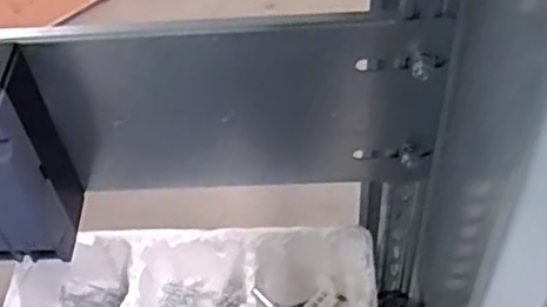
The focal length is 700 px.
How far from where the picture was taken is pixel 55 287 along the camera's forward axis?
27.62 inches

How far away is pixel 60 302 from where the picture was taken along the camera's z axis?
0.702 m

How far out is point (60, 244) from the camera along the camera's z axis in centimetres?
52.8

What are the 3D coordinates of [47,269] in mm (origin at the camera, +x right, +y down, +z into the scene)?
(-226, 117, 688)

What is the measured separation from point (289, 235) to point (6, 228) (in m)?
0.260

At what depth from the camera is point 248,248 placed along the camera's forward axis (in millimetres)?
653

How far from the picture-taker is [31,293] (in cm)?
66.9

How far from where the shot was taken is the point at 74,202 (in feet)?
1.869

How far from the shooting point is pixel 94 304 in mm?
708

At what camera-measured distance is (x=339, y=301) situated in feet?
2.254

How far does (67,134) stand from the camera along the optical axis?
1.781ft

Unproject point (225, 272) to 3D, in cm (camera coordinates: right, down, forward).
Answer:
(-5.0, 12.2, 70.6)

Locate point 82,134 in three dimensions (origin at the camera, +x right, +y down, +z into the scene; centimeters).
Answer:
(-15.3, -1.4, 56.2)
